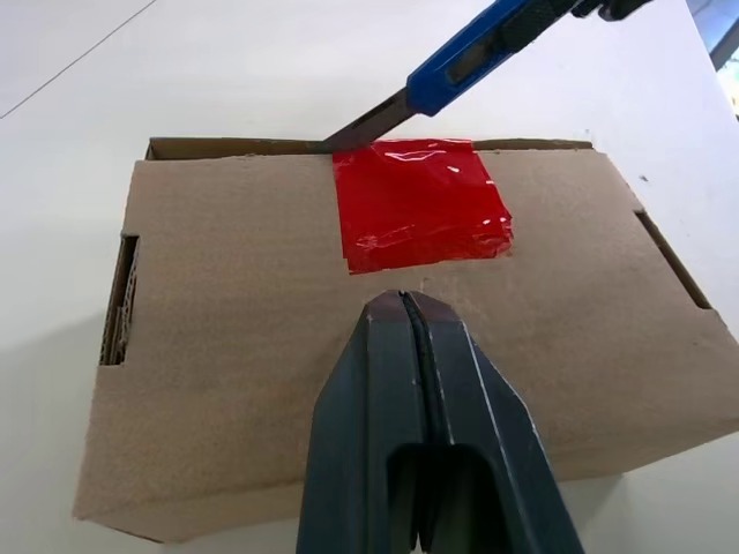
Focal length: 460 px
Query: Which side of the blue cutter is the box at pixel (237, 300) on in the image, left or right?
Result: left
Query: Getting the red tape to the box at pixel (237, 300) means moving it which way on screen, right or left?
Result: left
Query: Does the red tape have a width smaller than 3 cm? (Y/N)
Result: N
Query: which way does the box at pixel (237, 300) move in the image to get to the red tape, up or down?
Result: up
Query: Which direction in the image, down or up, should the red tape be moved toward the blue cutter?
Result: up
